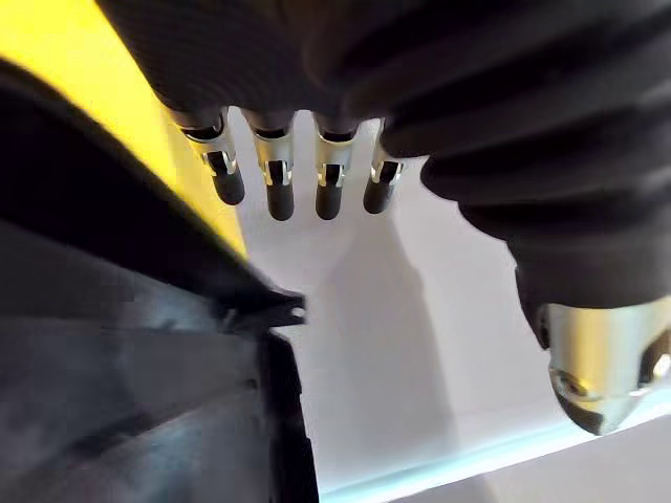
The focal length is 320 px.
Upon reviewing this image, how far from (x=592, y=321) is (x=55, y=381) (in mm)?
148

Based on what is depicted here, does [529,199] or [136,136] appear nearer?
[529,199]

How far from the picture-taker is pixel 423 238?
69.2cm

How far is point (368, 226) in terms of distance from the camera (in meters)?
0.70

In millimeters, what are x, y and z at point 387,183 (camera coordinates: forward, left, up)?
(160, -22, 40)

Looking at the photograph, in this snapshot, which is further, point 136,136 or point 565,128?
point 136,136

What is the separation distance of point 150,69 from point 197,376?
0.11 metres

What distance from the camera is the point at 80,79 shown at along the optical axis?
0.379 ft

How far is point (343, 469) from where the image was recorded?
1.937 feet

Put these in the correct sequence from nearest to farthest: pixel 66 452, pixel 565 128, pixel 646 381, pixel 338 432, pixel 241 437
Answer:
1. pixel 565 128
2. pixel 66 452
3. pixel 646 381
4. pixel 241 437
5. pixel 338 432

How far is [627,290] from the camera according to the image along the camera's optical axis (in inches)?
3.33

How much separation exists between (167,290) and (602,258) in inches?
5.64

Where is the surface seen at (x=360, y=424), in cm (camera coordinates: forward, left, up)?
(60.8, -3.2, -31.0)

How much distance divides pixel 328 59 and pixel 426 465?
2.263 ft

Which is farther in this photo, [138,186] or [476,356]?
[476,356]

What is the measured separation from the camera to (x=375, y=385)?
62.4 cm

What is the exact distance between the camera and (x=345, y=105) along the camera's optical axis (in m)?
0.07

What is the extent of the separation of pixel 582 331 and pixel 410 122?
0.09 meters

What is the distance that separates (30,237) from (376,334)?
0.60m

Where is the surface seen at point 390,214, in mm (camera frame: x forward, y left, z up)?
(706, -105, 108)

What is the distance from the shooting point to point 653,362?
0.10 metres

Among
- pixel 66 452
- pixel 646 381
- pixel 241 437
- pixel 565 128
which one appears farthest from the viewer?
pixel 241 437

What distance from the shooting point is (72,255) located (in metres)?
0.09
